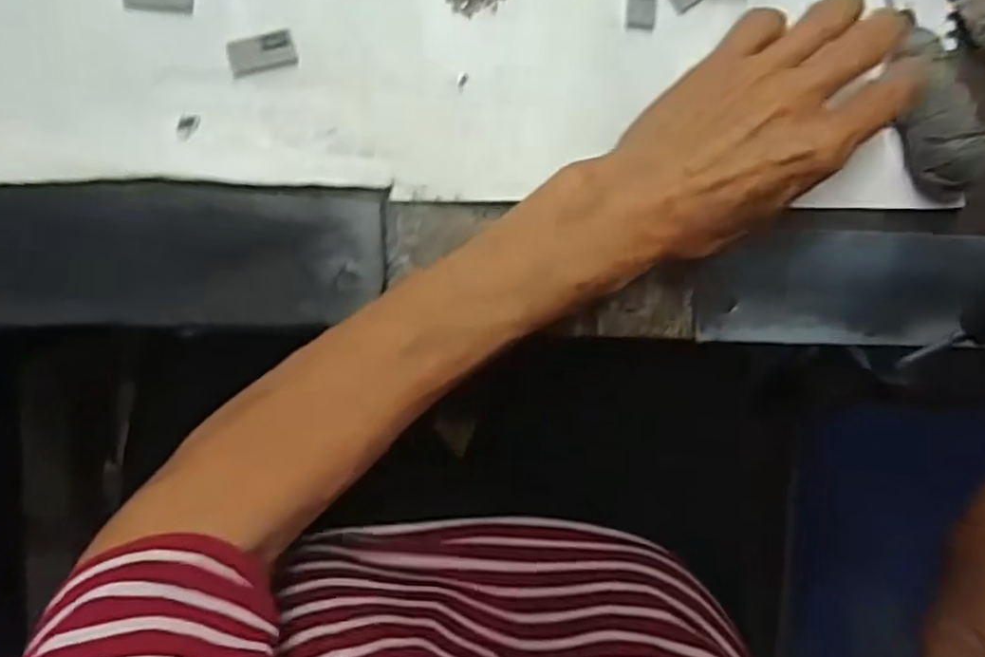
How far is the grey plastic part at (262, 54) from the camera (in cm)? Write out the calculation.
Endpoints: (227, 62), (295, 46)
Actual span ≈ 2.9 cm
Span in pixels = √((295 - 227)² + (62 - 46)²) = 70 px
Focal length ≈ 710 px
Depth = focal length × actual span / span in pixels = 710 × 2.9 / 70 = 29.4 cm
